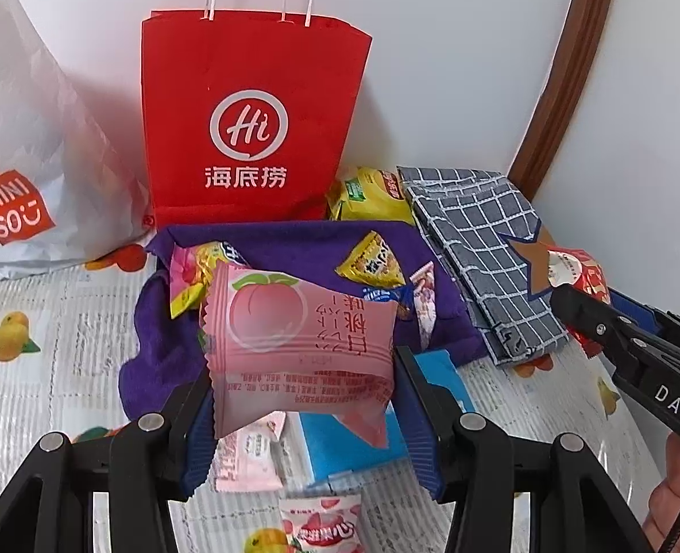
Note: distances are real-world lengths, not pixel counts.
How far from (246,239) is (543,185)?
24.47 inches

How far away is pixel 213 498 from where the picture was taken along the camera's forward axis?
0.758 feet

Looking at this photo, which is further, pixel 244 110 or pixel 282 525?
pixel 244 110

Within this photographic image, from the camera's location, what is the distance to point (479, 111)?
55.5 centimetres

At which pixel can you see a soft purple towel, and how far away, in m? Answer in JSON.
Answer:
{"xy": [312, 247], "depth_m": 0.446}

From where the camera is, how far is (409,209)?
527 mm

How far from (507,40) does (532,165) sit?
276 mm

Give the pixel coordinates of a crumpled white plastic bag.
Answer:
(7, 141)

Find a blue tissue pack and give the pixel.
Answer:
[355,440]

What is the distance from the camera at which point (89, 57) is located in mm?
289

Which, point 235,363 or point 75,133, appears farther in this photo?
point 75,133

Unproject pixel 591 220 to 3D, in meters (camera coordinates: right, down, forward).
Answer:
(0.497, -0.103, 0.558)

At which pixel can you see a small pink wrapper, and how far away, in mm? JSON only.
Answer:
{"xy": [248, 457], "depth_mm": 249}

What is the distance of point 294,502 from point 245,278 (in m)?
0.227

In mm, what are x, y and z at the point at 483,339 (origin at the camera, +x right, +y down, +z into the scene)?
(177, 78, 407)

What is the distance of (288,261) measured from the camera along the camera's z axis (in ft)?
1.395

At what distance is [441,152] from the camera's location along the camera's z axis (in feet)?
1.963

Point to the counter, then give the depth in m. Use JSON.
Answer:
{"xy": [30, 428], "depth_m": 0.205}

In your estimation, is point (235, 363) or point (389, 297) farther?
point (389, 297)

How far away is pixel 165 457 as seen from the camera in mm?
64

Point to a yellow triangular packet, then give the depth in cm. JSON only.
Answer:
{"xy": [372, 264], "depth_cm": 40.9}

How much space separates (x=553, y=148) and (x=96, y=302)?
2.674 ft

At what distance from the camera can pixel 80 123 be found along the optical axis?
262 millimetres
